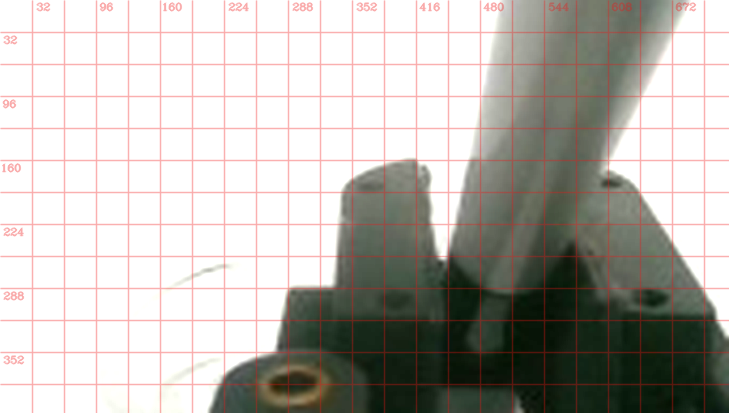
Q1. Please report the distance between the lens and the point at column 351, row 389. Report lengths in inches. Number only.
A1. 2.8

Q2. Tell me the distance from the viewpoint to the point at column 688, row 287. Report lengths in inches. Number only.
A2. 3.1

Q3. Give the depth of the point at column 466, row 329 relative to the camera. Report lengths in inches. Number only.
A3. 3.7

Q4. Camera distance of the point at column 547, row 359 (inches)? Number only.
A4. 3.6

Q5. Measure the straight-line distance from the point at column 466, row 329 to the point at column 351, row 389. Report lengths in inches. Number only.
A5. 1.0

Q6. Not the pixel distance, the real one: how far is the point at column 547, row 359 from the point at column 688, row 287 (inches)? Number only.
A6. 0.8

